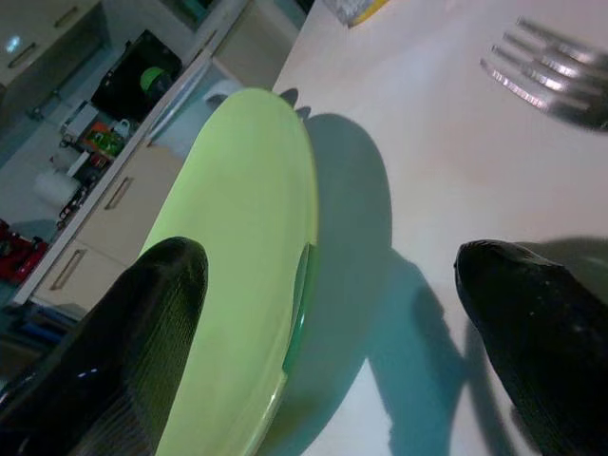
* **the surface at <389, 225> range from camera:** 6 inches
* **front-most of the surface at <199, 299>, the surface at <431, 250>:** The surface at <199, 299>
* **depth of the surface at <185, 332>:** 3 inches
